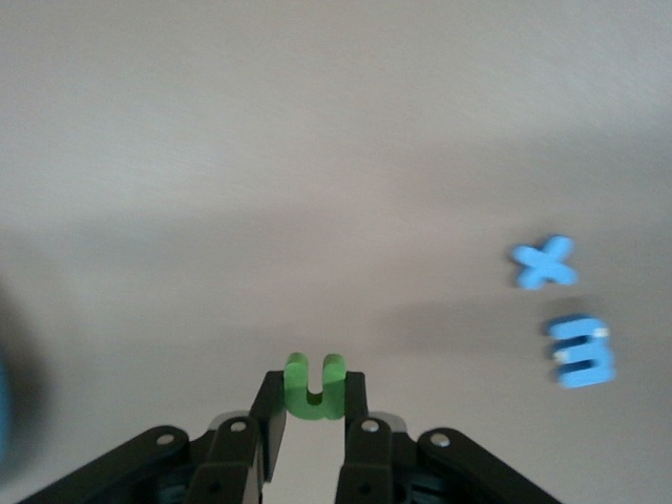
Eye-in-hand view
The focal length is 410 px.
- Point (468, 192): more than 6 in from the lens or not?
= yep
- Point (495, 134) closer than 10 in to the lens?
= yep
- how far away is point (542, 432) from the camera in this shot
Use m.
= 0.219
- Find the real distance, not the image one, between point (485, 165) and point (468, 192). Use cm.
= 1.5
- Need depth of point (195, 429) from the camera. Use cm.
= 24.4
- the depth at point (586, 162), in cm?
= 18.6
